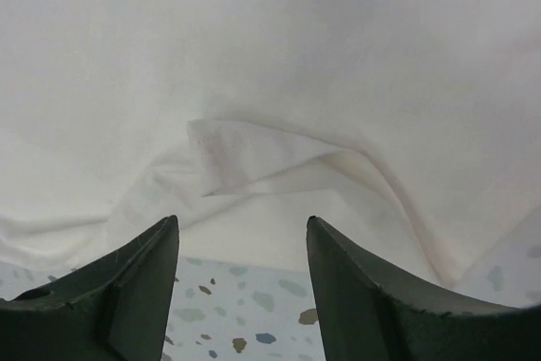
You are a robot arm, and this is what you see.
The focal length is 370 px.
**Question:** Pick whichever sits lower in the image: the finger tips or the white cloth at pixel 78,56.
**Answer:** In the image, the finger tips appear lower than the white cloth at pixel 78,56.

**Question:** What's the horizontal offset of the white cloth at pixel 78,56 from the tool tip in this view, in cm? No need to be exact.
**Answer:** Best guess: 9 centimeters left.

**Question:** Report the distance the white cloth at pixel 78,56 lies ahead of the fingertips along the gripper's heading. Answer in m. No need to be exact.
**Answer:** About 0.11 meters.

